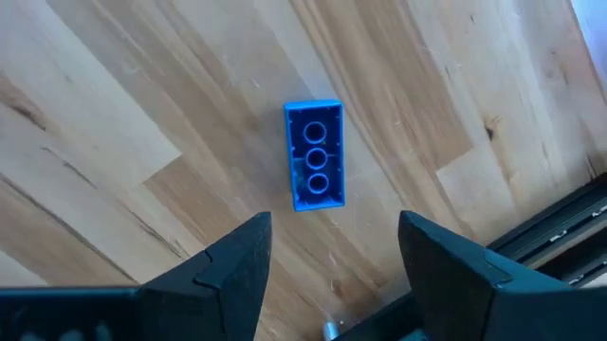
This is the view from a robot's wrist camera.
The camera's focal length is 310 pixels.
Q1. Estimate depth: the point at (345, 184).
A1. Estimated at 22.0 centimeters.

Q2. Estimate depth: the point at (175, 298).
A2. Estimated at 4.4 centimeters.

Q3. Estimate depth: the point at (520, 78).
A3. Estimated at 21.2 centimeters.

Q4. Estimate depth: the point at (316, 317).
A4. Estimated at 26.1 centimeters.

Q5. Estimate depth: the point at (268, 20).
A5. Estimated at 17.5 centimeters.

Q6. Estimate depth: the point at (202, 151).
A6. Estimated at 19.6 centimeters.

